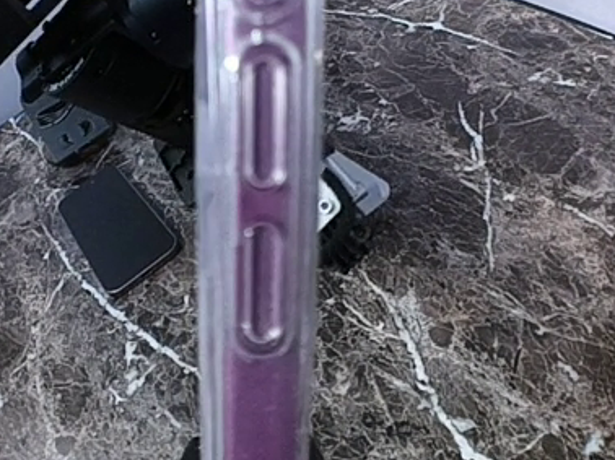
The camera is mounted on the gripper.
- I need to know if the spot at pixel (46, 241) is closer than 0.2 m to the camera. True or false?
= False.
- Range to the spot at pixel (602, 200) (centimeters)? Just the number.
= 35.7
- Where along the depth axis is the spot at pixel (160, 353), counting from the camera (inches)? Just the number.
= 14.6
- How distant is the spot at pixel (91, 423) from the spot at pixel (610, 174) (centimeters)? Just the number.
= 40.4
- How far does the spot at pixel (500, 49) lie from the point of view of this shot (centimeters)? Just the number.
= 48.8
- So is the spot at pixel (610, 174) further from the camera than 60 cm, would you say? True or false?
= False.
